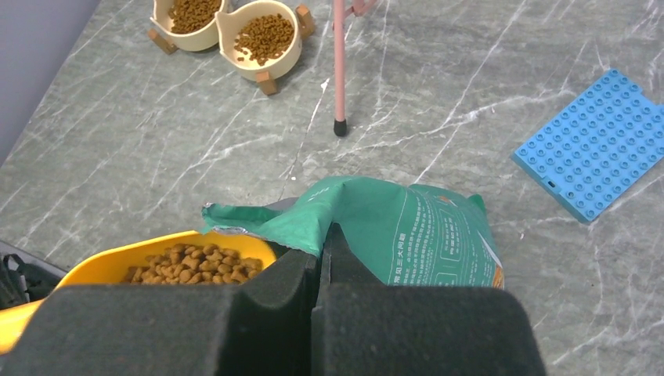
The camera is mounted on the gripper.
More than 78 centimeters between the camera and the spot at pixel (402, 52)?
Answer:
no
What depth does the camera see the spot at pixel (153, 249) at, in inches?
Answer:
7.6 inches
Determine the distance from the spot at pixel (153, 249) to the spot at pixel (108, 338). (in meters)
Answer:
0.185 meters
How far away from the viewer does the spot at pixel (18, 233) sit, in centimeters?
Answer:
55.9 centimeters
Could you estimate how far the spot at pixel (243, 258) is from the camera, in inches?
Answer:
7.5 inches
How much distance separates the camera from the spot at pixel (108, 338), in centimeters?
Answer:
3.0 centimeters
